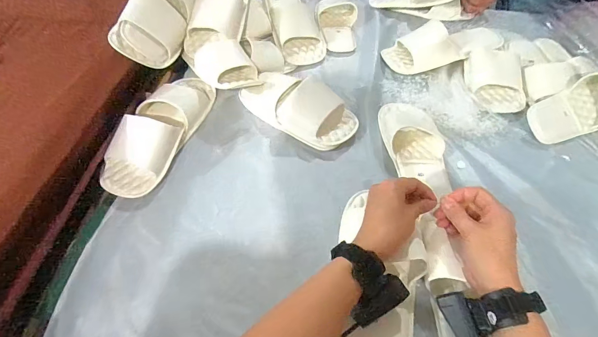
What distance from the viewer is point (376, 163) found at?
1.840ft

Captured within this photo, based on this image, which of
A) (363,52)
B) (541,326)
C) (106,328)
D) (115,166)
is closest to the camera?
(541,326)

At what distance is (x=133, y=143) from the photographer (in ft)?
1.673

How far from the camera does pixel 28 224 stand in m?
0.397

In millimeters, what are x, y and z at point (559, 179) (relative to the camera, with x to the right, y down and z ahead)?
(442, 19, 568)

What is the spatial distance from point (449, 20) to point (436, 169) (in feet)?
1.689

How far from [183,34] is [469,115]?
571 mm

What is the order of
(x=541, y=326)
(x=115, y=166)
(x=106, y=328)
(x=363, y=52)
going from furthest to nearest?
(x=363, y=52) → (x=115, y=166) → (x=106, y=328) → (x=541, y=326)

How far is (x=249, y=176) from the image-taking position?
0.554 m

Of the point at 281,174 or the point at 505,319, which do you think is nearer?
the point at 505,319

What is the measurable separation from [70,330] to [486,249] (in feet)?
1.613

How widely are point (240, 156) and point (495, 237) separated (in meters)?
0.392

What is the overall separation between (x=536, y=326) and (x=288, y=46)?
0.634 metres

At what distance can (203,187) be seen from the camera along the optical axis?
53.0 cm

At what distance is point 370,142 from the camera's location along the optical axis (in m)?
0.592

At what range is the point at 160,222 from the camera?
0.478m

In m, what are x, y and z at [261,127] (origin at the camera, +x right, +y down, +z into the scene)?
(-0.070, -0.075, 0.612)

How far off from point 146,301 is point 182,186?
0.175 metres

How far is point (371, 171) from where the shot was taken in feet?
1.802

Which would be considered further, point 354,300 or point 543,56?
point 543,56

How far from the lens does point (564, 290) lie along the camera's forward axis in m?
0.451

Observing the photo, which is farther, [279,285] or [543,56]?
[543,56]

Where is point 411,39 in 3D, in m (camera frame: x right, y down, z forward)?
(0.247, -0.283, 0.735)
